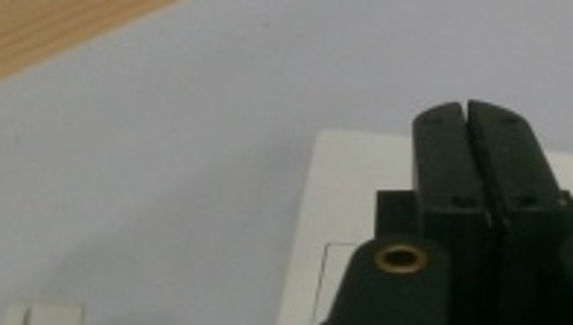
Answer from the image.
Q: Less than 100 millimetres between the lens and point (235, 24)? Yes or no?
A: No
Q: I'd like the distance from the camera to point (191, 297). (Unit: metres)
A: 0.182 metres
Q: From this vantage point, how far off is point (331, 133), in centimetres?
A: 17.5 centimetres
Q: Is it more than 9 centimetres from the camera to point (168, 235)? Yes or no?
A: Yes
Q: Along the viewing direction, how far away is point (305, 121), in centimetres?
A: 20.7 centimetres
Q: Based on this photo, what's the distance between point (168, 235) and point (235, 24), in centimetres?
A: 8.2 centimetres
